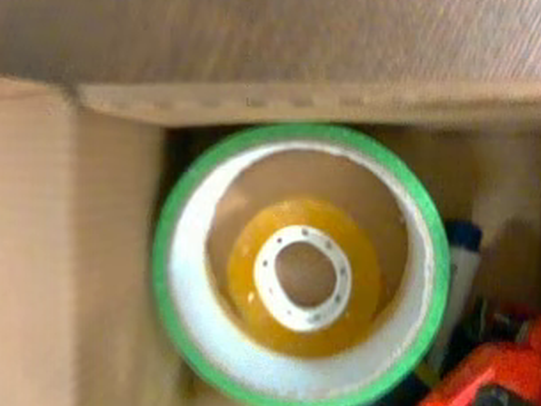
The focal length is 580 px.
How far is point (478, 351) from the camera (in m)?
0.185
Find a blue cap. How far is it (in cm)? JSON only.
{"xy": [462, 231], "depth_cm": 20.4}
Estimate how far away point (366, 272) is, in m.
0.203
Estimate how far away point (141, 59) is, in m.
0.232
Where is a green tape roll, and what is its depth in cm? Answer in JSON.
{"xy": [274, 382], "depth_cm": 19.0}
